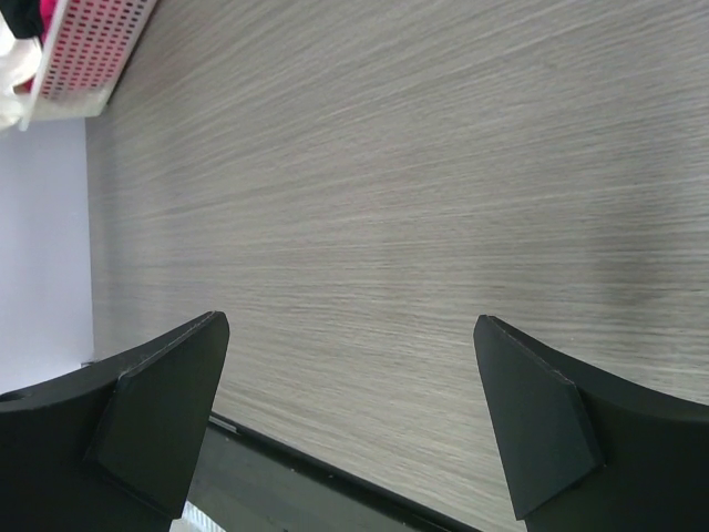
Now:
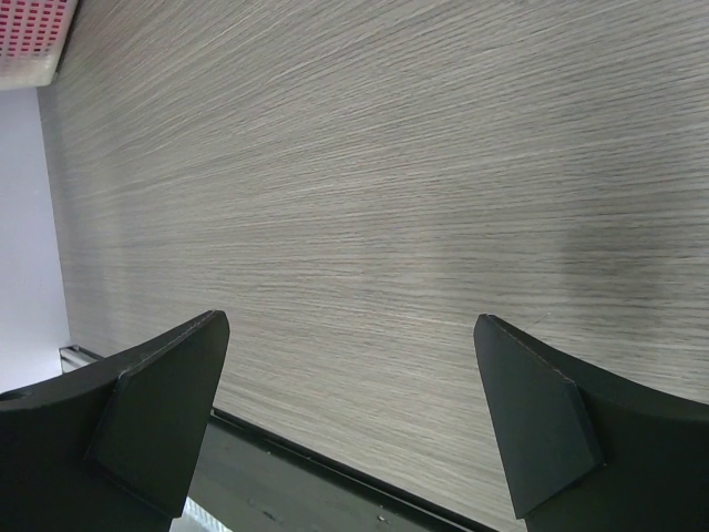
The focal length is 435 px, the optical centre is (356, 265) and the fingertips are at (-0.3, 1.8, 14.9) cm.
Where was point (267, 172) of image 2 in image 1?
[308, 202]
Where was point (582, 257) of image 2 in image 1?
[603, 288]
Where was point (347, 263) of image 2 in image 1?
[381, 288]
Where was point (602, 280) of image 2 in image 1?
[621, 310]
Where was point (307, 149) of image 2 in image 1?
[348, 183]
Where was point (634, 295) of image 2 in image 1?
[651, 323]
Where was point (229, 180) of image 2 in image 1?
[271, 208]
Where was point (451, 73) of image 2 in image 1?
[486, 122]
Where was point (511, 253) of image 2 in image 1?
[538, 282]
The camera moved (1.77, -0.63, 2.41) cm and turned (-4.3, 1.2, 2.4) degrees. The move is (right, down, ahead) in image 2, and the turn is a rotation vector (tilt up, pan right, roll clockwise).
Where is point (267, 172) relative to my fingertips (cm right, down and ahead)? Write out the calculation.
Same point in image 1: (308, 202)
Lens distortion: small
Without the rotation = (308, 202) rotated by (4.3, -1.2, -2.4) degrees = (295, 170)
Shift in x = 295 − 267 = 28 px
Pixels from centre = 295 − 356 = -61 px
Depth = (focal length × move right − pixels from centre × move ahead) / shift = (435 × 1.77 − (-61) × 2.41) / 28 = (769.95 − (-147.01)) / 28 = 916.96 / 28 = 32.7 cm
Right of the camera = (x − centre x) × depth / focal length = (267 − 356) × 32.7 / 435 = -6.7 cm
Down from the camera = (y − centre y) × depth / focal length = (172 − 265) × 32.7 / 435 = -7.0 cm
Offset = (right, down, depth) − fingertips = (-6.7, -7.0, 32.7) − (-0.3, 1.8, 14.9) = (-6.4, -8.8, 17.8) cm
Between the fingers? no
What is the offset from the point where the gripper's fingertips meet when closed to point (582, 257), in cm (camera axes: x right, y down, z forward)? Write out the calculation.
Same point in image 1: (603, 288)
Lens distortion: small
Without the rotation = (603, 288) rotated by (4.3, -1.2, -2.4) degrees = (591, 245)
Shift in y = 245 − 257 = -12 px
Pixels from centre = 245 − 265 = -20 px
Depth = (focal length × move down − pixels from centre × move ahead) / shift = (435 × (-0.63) − (-20) × 2.41) / (-12) = (-274.05 − (-48.2)) / (-12) = -225.85 / (-12) = 18.8 cm
Right of the camera = (x − centre x) × depth / focal length = (582 − 356) × 18.8 / 435 = 9.8 cm
Down from the camera = (y − centre y) × depth / focal length = (257 − 265) × 18.8 / 435 = -0.3 cm
Offset = (right, down, depth) − fingertips = (9.8, -0.3, 18.8) − (-0.3, 1.8, 14.9) = (10.1, -2.1, 3.9) cm
Between the fingers? no
